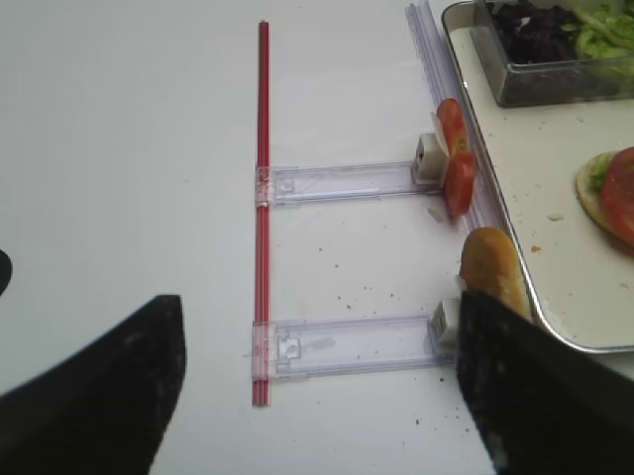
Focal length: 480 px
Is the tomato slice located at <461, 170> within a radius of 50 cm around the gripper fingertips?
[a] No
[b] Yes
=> b
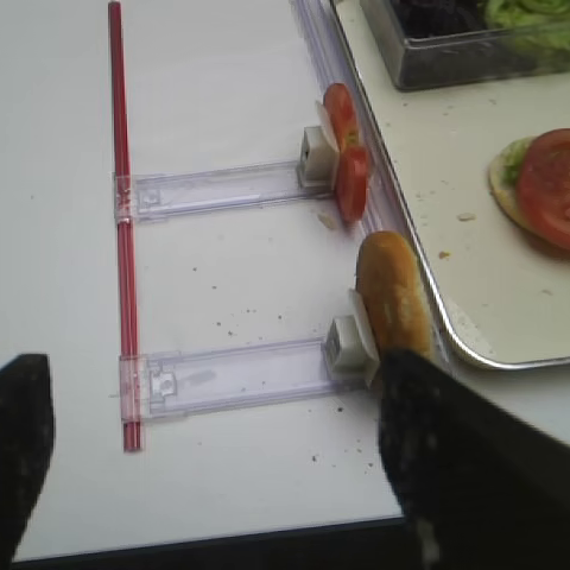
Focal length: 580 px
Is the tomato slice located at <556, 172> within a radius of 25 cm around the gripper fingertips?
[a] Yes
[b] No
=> b
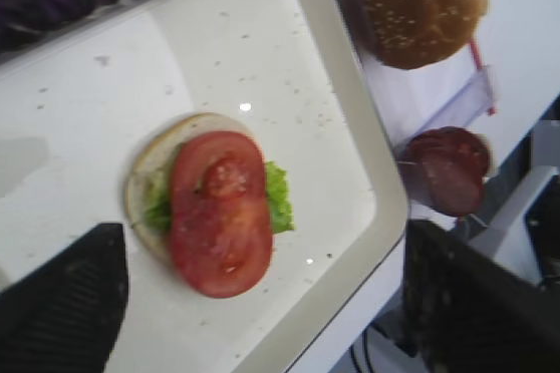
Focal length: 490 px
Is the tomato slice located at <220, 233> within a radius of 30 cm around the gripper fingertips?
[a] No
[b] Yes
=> b
